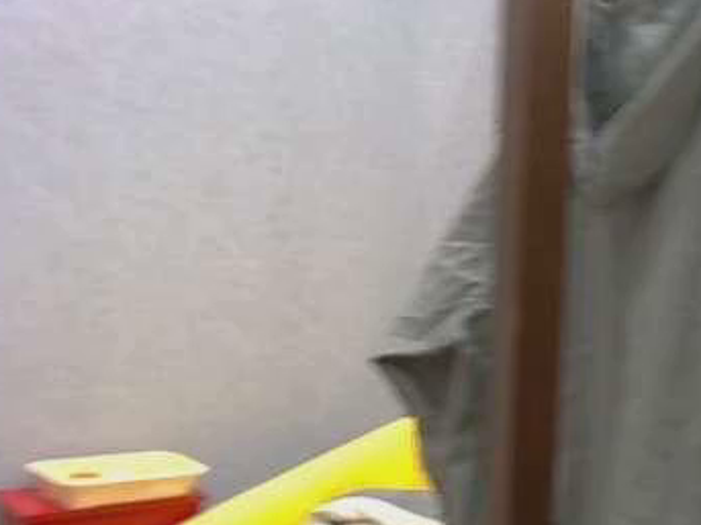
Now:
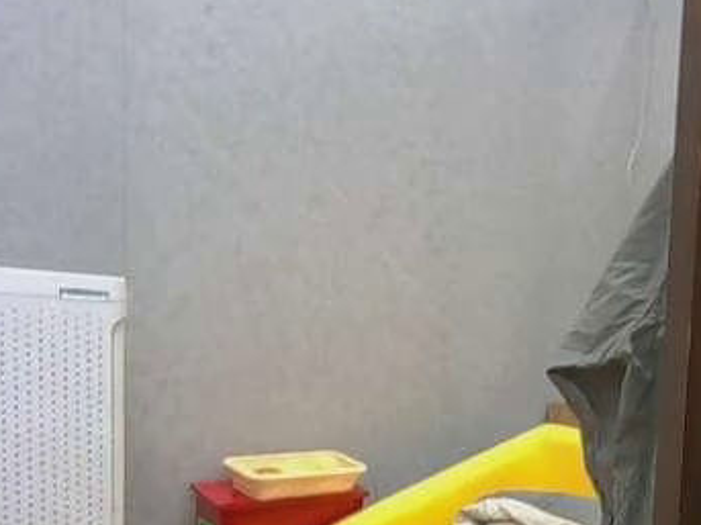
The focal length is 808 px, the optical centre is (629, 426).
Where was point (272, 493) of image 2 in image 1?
[91, 500]
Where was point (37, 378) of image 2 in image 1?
out of view
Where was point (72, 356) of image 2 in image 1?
out of view
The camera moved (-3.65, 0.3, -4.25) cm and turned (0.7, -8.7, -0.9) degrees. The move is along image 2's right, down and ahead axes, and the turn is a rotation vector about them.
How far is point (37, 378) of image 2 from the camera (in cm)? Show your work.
Match in image 1: out of view, so can't triangulate
Estimated depth ~ 134.5 cm
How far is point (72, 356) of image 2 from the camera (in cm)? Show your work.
Match in image 1: out of view, so can't triangulate
Estimated depth ~ 138.0 cm
